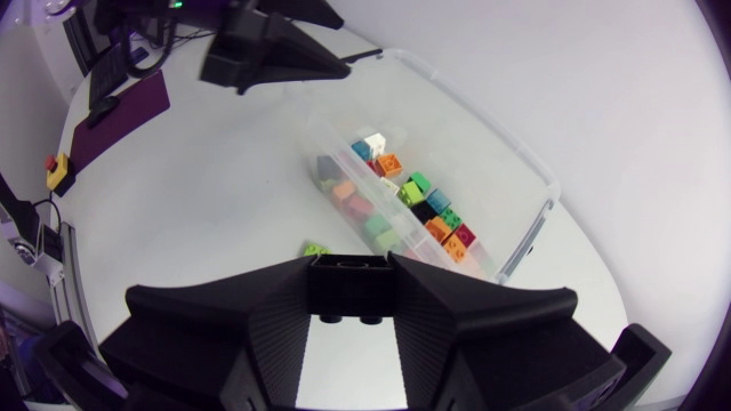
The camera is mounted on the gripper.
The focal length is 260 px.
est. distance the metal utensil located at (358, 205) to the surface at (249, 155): No metal utensil visible
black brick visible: Yep
